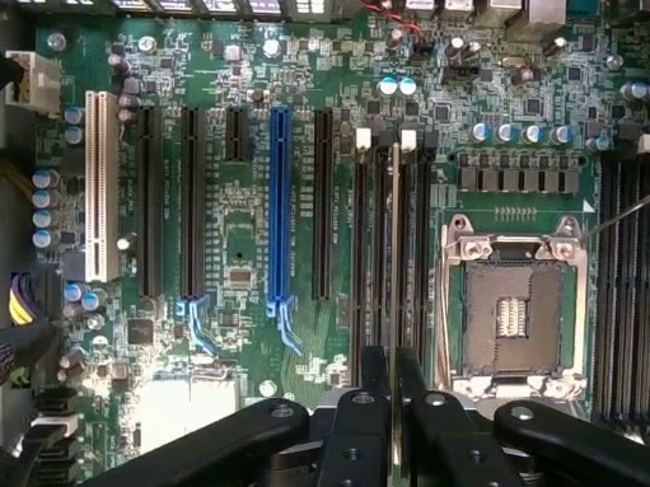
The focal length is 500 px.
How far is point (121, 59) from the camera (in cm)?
22.5
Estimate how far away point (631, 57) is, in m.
0.250
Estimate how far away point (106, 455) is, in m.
0.241
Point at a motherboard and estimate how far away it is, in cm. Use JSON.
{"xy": [270, 200], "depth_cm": 23.5}
